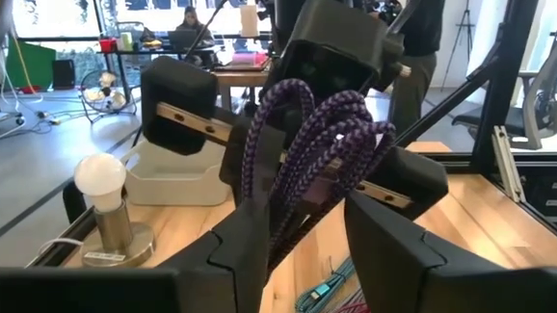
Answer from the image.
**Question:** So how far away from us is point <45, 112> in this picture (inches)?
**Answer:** about 150.9 in

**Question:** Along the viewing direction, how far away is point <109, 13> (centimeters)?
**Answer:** about 418.9 cm

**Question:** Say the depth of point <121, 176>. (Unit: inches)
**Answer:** about 15.9 in

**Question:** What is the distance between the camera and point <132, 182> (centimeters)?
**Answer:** about 53.6 cm

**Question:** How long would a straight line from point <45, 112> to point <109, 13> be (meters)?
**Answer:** about 1.545 m

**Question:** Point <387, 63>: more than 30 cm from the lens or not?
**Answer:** no

